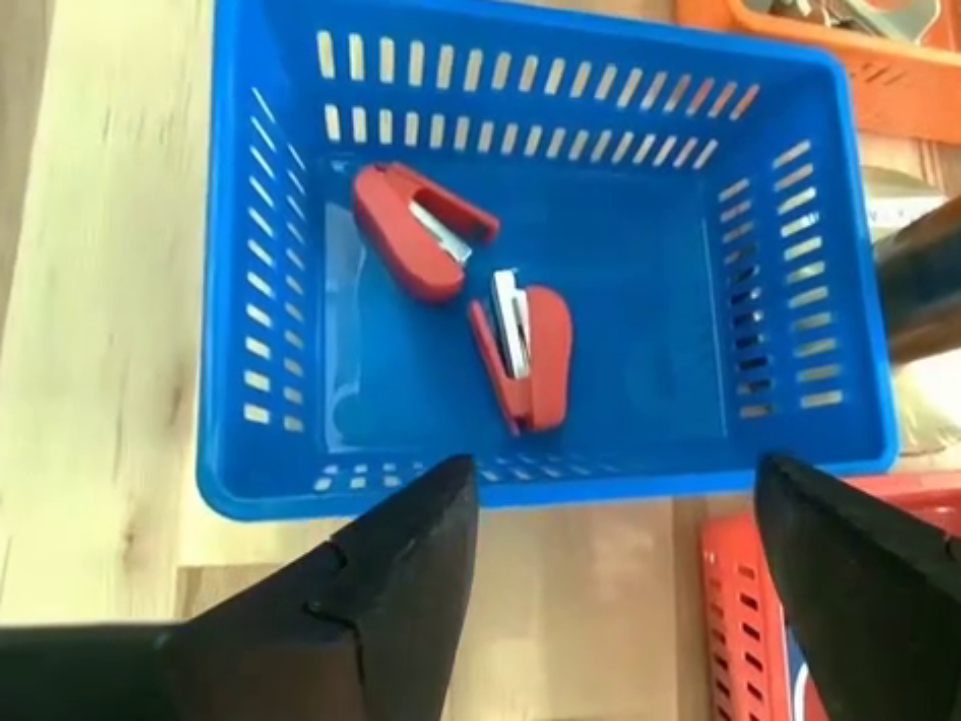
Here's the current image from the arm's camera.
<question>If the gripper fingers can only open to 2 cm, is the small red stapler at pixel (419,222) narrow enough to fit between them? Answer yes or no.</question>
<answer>no</answer>
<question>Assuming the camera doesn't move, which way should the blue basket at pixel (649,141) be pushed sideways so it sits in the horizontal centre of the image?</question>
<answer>left</answer>
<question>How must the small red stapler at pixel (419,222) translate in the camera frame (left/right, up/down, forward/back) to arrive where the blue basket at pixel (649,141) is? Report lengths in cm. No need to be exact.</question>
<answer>6 cm right, 3 cm up, 2 cm forward</answer>
